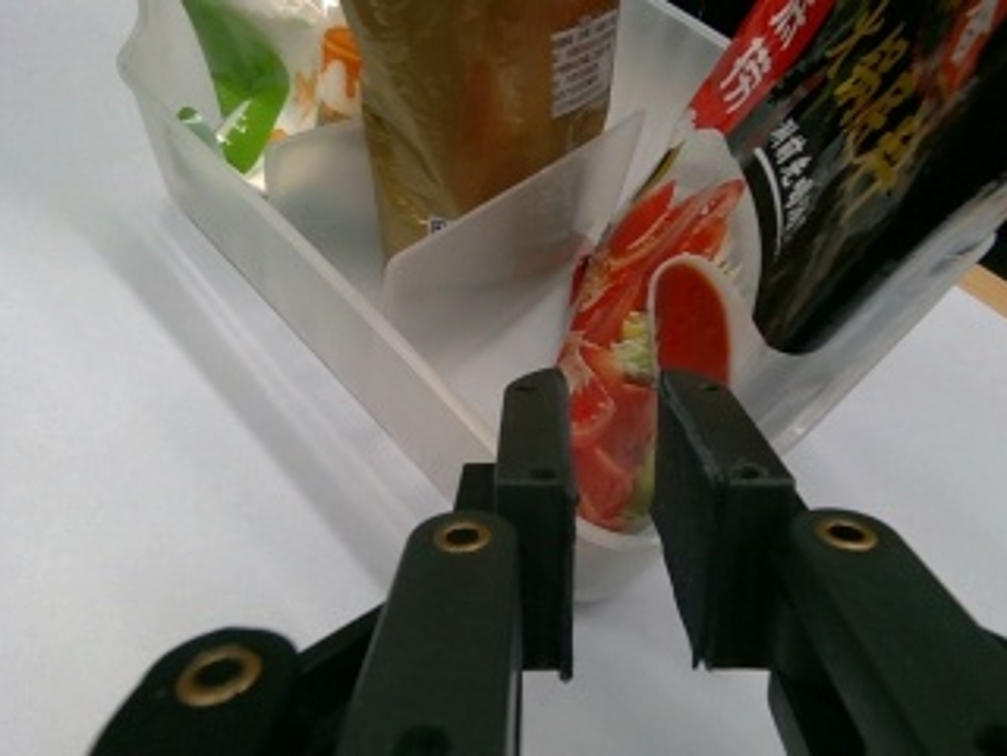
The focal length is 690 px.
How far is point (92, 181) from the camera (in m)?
0.241
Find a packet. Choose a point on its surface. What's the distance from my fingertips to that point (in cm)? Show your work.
Where the fingertips would meet: pixel (606, 418), depth ≈ 11.2 cm
Packet: pixel (486, 70), depth ≈ 17.2 cm
Forward = object depth - fingertip depth = 17.2 - 11.2 = 6.0 cm
Right of the fingertips ≈ -2.5 cm
Down from the fingertips ≈ -8.4 cm
Total distance = √(forward² + right² + down²) = √(6.0² + (-2.5)² + (-8.4)²) = 10.6 cm
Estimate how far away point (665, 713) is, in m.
0.171
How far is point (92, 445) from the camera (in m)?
0.180
